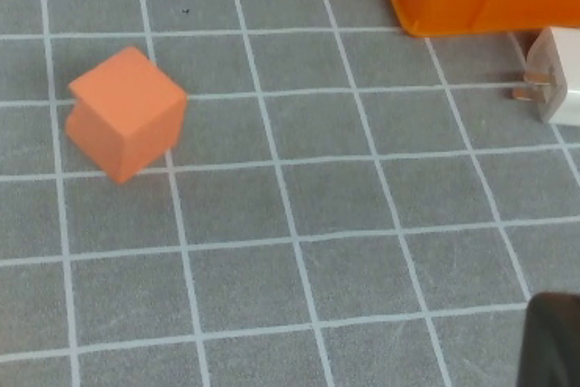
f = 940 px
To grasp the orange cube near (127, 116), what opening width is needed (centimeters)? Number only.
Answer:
4.9
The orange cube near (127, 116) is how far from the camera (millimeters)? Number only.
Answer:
386
